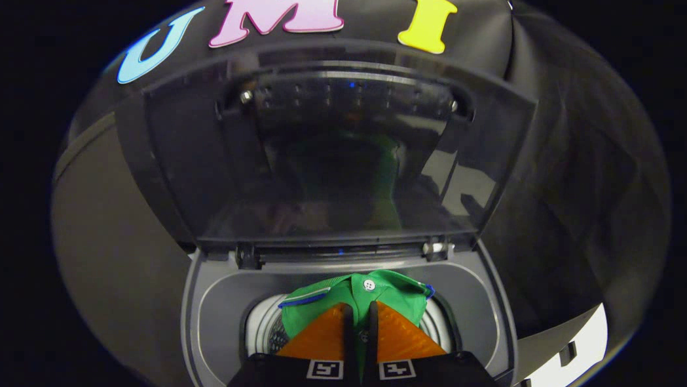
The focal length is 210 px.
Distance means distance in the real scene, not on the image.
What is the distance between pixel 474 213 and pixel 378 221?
0.386 feet

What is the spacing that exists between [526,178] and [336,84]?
0.718 metres

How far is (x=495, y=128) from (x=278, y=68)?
187 mm

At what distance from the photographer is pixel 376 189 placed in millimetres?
192

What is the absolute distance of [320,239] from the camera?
225 millimetres

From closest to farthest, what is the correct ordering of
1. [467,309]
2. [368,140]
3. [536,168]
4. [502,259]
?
[368,140]
[467,309]
[536,168]
[502,259]

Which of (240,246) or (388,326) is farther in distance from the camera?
(240,246)

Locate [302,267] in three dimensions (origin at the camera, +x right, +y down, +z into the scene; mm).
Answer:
(-46, 91, 218)

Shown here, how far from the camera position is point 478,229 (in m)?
0.232

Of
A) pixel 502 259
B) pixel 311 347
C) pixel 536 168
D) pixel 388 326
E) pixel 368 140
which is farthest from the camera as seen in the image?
pixel 502 259

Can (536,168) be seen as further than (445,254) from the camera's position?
Yes

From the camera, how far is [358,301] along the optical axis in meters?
0.131

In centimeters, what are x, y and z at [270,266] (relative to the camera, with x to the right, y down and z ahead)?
(-8.3, 9.0, 21.6)

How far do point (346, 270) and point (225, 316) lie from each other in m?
0.164

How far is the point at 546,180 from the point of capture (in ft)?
1.477

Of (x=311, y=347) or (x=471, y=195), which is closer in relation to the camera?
(x=311, y=347)

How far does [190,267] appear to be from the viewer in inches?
8.43

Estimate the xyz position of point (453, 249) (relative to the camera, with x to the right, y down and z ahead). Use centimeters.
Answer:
(13.9, 7.9, 23.8)

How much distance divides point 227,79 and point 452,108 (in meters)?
0.173

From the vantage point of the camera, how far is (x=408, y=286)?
15.0 cm

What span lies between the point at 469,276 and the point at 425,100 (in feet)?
0.728

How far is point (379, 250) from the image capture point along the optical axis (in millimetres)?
234

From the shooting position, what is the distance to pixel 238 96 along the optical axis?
0.129 m
